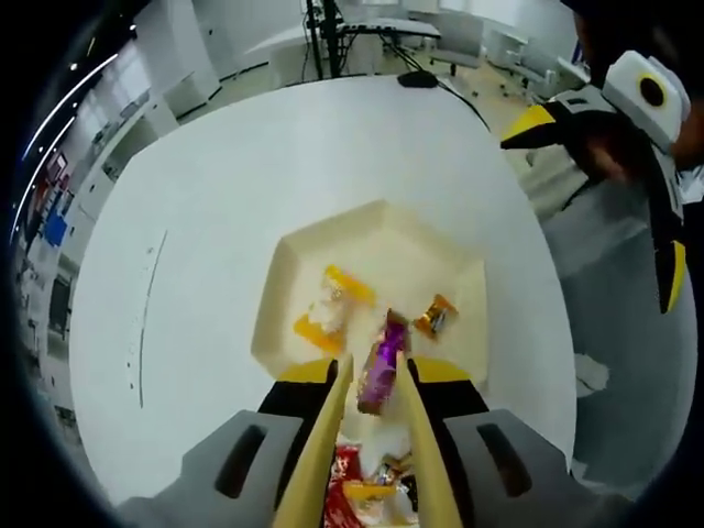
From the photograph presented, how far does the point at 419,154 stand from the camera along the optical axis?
30.6 cm

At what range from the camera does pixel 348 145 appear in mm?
321

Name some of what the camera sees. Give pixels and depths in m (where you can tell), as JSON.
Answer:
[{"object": "tray", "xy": [288, 274], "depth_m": 0.221}, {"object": "purple candy", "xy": [382, 369]}]

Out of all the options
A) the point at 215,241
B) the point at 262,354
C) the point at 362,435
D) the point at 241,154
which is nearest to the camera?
the point at 362,435

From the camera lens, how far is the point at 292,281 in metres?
0.222

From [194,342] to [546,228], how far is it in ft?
1.551

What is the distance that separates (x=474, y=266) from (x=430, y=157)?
0.601 feet

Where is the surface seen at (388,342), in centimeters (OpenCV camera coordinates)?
(1.5, 6.6, 18.0)

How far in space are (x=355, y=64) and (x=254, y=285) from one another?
243.9cm

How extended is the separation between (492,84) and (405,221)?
323.3 cm

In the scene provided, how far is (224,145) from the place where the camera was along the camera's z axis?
363 millimetres

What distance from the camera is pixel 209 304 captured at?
224mm

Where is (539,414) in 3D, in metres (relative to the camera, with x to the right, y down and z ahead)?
(0.178, 0.161, 0.154)

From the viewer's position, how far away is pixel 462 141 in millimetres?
320

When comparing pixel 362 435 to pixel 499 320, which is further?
pixel 499 320

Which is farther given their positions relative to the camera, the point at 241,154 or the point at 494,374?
the point at 241,154

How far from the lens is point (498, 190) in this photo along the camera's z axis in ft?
0.898

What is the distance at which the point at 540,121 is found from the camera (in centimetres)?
10.1
